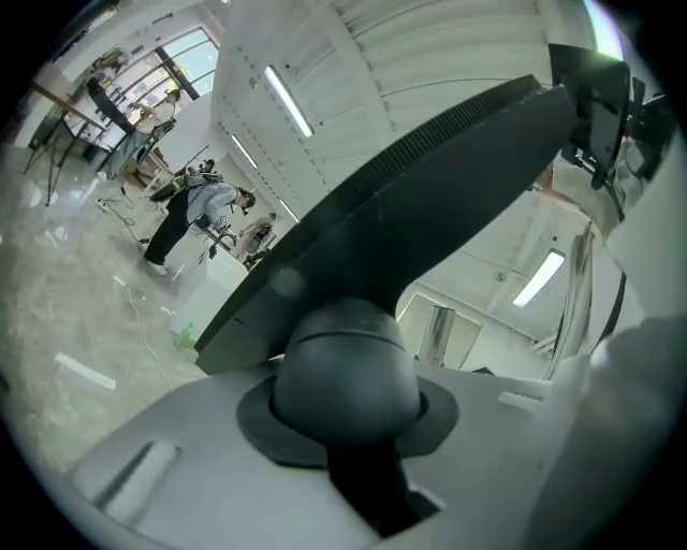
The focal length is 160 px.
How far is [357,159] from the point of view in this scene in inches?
86.99

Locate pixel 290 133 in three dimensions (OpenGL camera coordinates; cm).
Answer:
(-101.9, 275.2, -250.5)

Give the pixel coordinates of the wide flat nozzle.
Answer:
[408, 205]

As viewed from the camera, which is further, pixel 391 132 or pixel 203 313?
pixel 391 132

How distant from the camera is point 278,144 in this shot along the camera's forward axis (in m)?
3.031

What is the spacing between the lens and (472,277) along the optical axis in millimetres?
2371

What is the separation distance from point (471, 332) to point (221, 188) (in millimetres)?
4606

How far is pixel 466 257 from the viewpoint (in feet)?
7.116

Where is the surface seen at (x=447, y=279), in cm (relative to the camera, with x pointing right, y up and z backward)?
(213.1, -12.3, -296.0)

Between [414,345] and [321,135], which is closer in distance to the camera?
[321,135]

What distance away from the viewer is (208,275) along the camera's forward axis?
97.3cm

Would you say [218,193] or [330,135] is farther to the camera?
[330,135]

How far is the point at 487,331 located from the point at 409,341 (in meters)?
1.680

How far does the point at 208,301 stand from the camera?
101.5 cm

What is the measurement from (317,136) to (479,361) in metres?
5.061

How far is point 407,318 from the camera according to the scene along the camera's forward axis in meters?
3.557

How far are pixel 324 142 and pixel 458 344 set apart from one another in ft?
14.778

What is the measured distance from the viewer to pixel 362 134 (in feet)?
5.807
